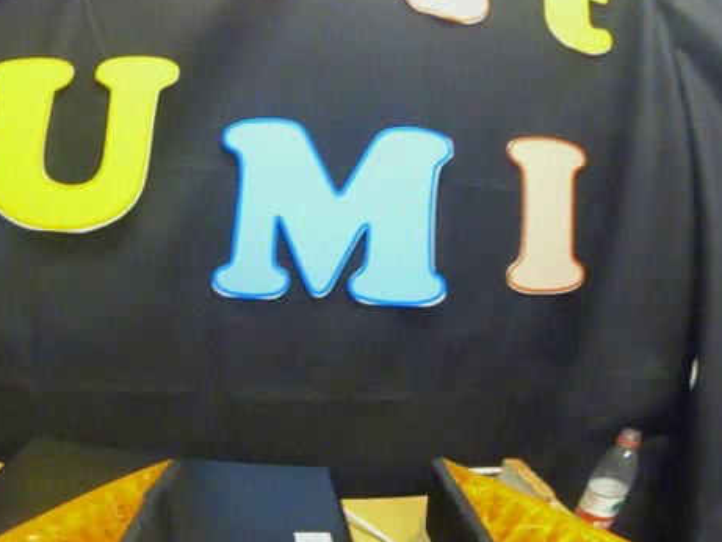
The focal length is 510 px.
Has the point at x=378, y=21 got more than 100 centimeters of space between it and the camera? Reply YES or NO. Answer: NO
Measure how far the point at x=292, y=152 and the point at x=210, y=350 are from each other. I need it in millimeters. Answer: 290 millimeters
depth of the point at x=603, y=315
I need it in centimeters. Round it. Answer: 73 centimeters
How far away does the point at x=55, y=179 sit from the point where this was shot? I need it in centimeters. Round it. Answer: 53 centimeters
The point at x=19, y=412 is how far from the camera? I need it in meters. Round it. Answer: 0.54 meters
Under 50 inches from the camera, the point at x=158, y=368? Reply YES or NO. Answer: YES
